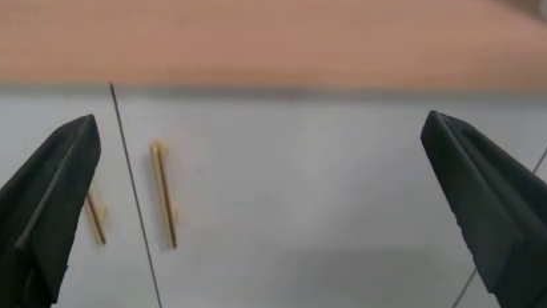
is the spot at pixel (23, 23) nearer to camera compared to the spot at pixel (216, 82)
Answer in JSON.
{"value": false}
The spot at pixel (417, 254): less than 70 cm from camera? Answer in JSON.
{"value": true}
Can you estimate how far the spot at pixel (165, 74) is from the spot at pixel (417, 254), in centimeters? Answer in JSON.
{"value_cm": 37.1}
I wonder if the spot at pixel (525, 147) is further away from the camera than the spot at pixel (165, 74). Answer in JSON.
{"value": true}
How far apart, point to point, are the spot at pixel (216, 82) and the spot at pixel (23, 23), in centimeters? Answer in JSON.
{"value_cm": 20.8}
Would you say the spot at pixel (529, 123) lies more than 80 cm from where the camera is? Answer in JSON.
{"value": false}
